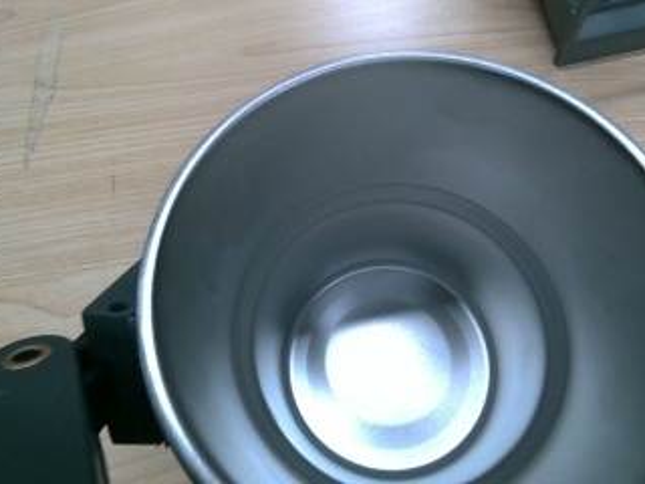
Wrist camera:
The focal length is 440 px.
(1) How do pixel 484,388 and pixel 125,140 compare, which is closer to the camera?
Solution: Pixel 484,388.
(2) What distance separates pixel 625,301 from the steel cup at 426,281, in inches? Roughly is fine.
Solution: 2 inches.
(3) Which is farther from the spot the photo was taken from, pixel 164,85 or pixel 488,378?
Solution: Pixel 164,85.
(4) Who is nearer to the camera, pixel 373,301 or pixel 625,301?
Solution: Pixel 625,301.
(5) Report the depth value at the steel cup at 426,281. In inches, please. Roughly is fine.
Solution: 5 inches.
(6) What's the range from the camera to pixel 394,317, in inches? Roughly is fine.
Solution: 5 inches.
(7) Kindly provide the distance between pixel 164,85 and pixel 373,301. In inches, please. Roughly is fine.
Solution: 5 inches.
